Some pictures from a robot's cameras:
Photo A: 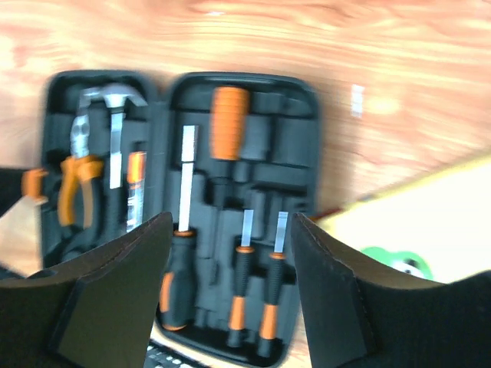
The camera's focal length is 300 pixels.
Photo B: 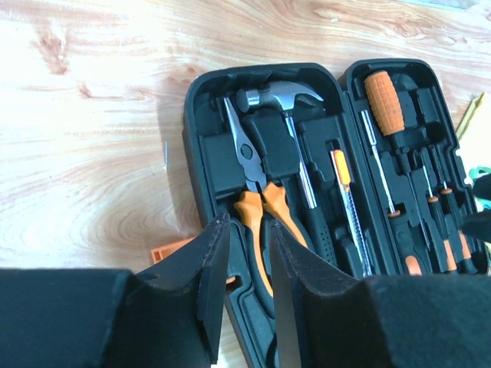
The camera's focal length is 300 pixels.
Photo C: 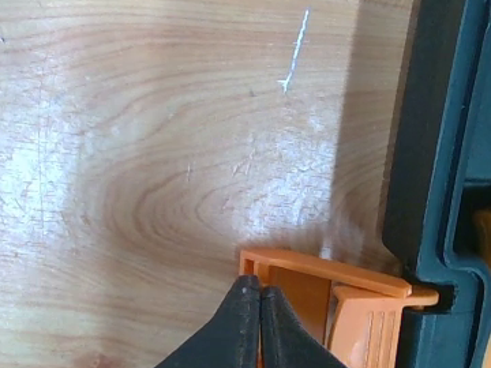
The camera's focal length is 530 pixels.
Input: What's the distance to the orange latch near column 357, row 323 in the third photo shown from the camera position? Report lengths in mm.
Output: 125 millimetres
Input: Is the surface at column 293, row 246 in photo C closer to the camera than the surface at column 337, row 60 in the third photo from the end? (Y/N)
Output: Y
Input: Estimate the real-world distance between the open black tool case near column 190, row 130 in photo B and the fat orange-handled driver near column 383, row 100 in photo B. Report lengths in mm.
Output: 201 millimetres
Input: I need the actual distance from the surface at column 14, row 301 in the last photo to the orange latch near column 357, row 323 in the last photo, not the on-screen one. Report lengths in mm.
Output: 91 millimetres
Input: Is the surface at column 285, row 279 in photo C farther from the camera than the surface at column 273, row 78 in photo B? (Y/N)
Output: N
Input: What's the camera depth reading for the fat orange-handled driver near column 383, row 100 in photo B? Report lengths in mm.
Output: 291 millimetres
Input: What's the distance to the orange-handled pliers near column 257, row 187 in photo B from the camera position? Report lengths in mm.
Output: 224 millimetres
